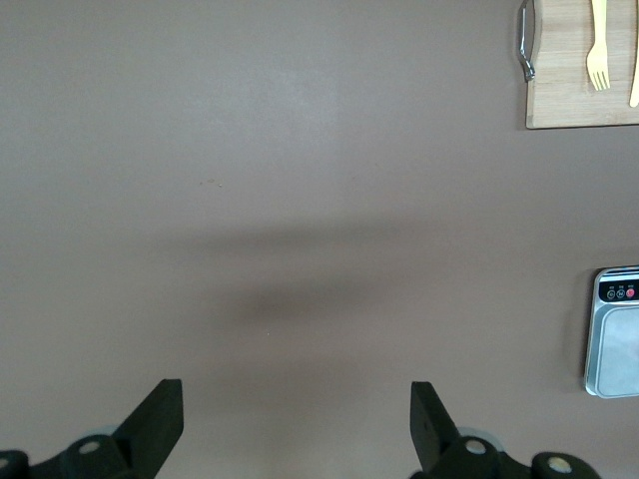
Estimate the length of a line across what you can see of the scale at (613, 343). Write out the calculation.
True size: about 19.7 cm
Edges: (612, 268), (612, 397)
Size in pixels = 397 - 268 = 129 px
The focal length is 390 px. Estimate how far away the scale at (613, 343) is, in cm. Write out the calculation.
Depth = focal length * true size / size in pixels = 390 * 19.7 / 129 = 59.6 cm
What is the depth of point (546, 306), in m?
0.569
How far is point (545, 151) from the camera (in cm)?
51.8
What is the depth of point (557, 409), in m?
0.612
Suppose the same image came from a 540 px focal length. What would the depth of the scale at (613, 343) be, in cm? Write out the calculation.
Depth = focal length * true size / size in pixels = 540 * 19.7 / 129 = 82.5 cm
